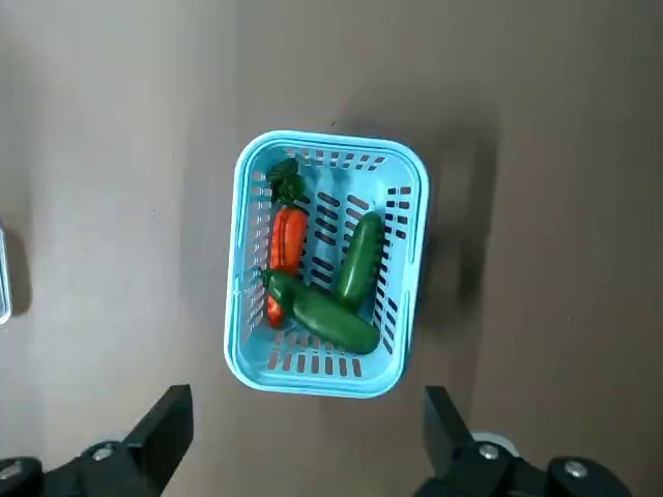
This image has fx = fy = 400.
How long is a straight line from the fingertips to the shopping basket near [320, 260] in centimeters? Roughly is fine. Digits only.
=> 41
